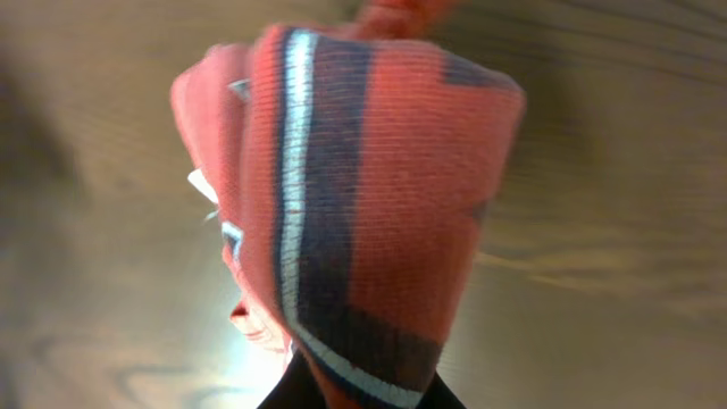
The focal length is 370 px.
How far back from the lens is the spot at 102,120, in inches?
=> ~15.7 inches
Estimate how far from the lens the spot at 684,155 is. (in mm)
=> ~305 millimeters
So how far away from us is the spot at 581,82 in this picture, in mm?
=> ~315 millimeters
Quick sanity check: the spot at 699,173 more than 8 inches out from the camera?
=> Yes
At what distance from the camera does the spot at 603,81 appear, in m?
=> ~0.311 meters
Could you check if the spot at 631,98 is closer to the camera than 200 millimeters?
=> No
